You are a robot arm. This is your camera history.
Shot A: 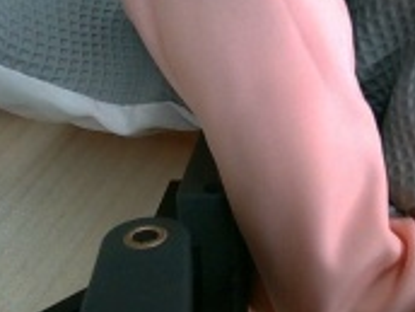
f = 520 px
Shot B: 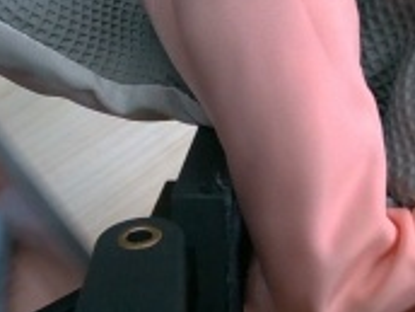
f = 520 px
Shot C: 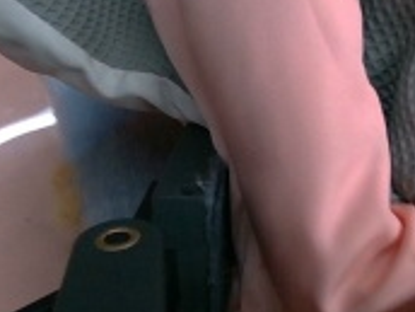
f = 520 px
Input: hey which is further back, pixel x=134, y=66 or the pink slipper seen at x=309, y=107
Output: Pixel x=134, y=66.
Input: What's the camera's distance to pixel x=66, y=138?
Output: About 176 mm.
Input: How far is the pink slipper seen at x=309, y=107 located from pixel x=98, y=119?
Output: About 123 mm.
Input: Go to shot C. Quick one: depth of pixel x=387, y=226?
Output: About 69 mm.
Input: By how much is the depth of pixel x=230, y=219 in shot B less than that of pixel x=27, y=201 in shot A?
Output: 45 mm.
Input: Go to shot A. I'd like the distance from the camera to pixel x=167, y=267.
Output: About 66 mm.
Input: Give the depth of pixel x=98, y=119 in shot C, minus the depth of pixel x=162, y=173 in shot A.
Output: 46 mm.
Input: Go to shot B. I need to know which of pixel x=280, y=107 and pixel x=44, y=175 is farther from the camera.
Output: Pixel x=44, y=175.
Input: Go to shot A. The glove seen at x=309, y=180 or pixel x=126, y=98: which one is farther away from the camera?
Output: Pixel x=126, y=98.
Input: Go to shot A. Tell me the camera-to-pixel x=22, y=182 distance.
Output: About 121 mm.
